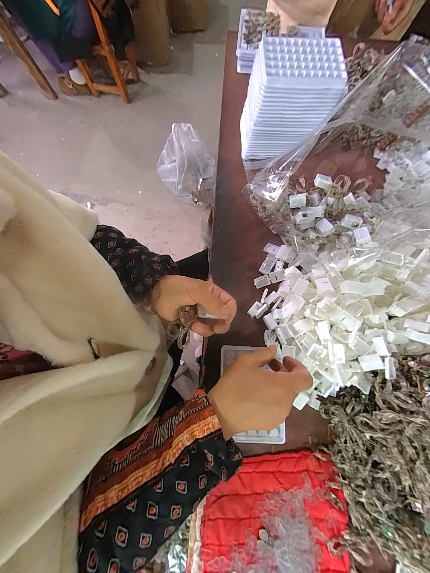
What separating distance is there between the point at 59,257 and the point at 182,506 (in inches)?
10.62

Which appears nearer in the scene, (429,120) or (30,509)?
(30,509)

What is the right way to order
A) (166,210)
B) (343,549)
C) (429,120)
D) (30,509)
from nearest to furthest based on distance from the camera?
1. (30,509)
2. (343,549)
3. (429,120)
4. (166,210)

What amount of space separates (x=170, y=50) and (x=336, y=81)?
191.2cm

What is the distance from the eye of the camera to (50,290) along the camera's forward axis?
18.7cm

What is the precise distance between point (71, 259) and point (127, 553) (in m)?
0.278

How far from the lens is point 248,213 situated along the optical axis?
372mm

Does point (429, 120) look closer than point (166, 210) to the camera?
Yes

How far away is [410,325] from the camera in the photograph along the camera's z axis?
265 millimetres

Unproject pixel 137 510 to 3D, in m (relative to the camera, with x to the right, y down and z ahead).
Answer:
(-0.072, 0.208, 0.174)

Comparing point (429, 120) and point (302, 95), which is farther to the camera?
point (429, 120)

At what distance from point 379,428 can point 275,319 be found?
0.189m

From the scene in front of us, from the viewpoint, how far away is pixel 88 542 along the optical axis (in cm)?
16.9

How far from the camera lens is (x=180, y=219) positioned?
119.2 centimetres

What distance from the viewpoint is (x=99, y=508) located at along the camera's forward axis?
17.9 centimetres

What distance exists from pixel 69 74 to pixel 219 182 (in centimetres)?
174.8

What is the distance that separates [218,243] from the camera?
0.362 m

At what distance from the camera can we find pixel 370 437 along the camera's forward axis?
253 millimetres

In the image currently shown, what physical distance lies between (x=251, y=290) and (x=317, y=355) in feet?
0.470

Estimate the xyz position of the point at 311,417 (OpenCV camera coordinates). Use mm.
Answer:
(155, 211, 301)

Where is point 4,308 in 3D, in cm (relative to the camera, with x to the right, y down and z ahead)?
(-13.7, 1.5, 12.2)

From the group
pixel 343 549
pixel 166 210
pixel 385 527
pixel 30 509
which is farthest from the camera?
pixel 166 210

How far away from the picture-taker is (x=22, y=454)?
142mm
